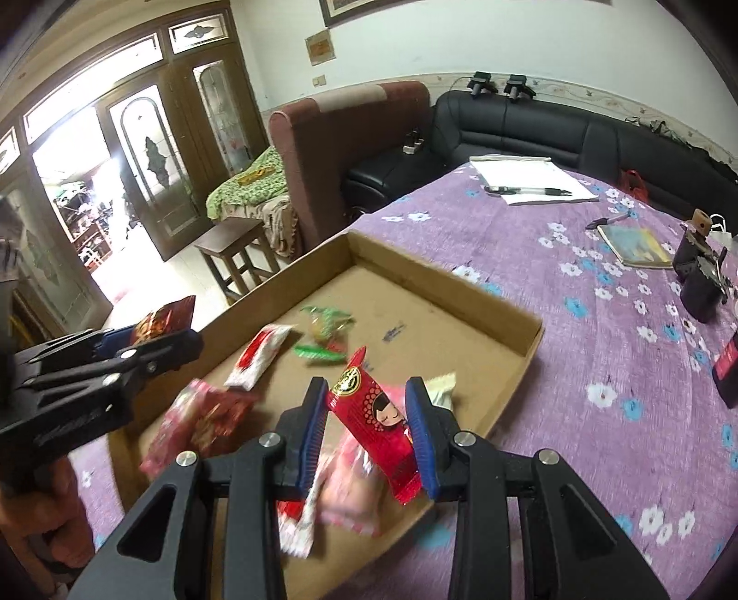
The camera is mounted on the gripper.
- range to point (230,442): 16 centimetres
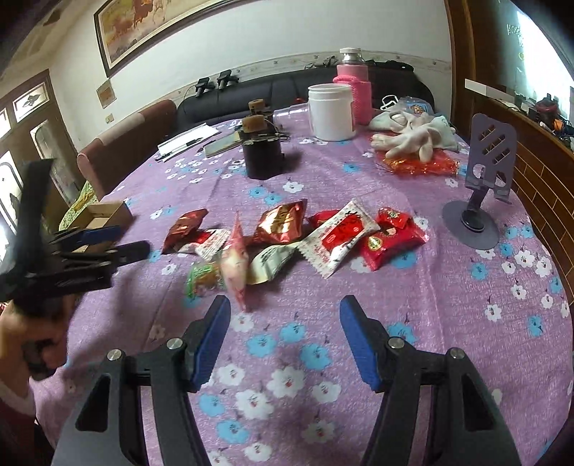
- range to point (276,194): 28 centimetres
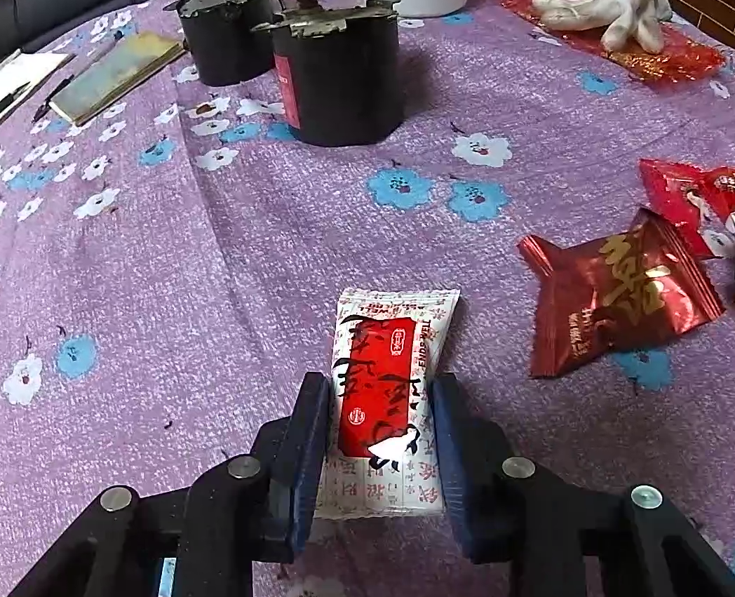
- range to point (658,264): 12 centimetres
